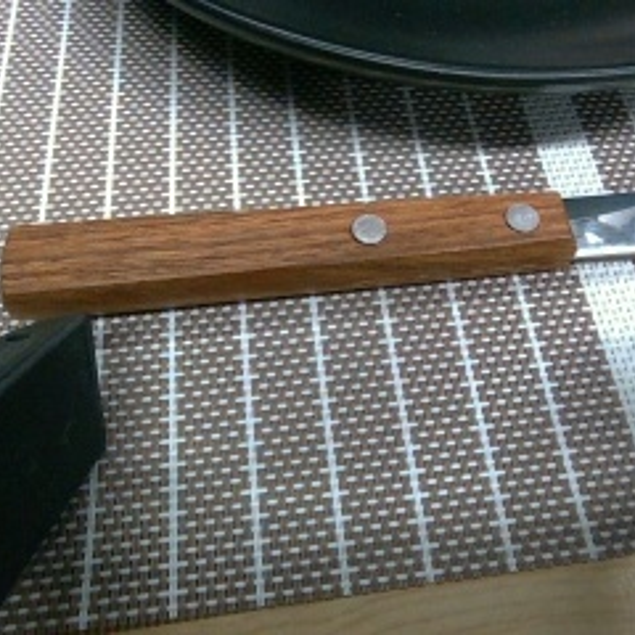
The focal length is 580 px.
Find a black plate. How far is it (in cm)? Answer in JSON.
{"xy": [572, 46], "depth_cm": 10.7}
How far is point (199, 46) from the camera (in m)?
0.133
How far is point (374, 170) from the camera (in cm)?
11.8
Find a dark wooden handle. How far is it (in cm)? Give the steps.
Location: (120, 265)
Endpoints: (0, 274), (570, 233)
Size in pixels = √((570 − 0)² + (274 − 233)²) = 571 px
Physical size ≈ 9.7 cm
Depth = focal length × physical size ÷ size in pixels = 580 × 9.7 ÷ 571 = 9.9 cm
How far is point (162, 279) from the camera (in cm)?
9.5
